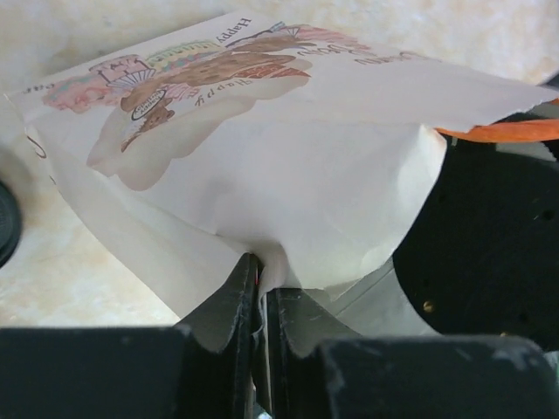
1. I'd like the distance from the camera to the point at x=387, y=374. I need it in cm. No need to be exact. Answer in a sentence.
The image puts the point at x=387, y=374 at a depth of 3 cm.
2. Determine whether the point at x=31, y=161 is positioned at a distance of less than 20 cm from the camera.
Nope
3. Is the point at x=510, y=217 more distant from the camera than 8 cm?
Yep
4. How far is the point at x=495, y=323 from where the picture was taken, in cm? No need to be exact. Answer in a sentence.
From the viewpoint of this photo, the point at x=495, y=323 is 11 cm away.
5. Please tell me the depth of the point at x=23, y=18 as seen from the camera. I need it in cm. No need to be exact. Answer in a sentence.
Seen from the camera, the point at x=23, y=18 lies at a depth of 28 cm.
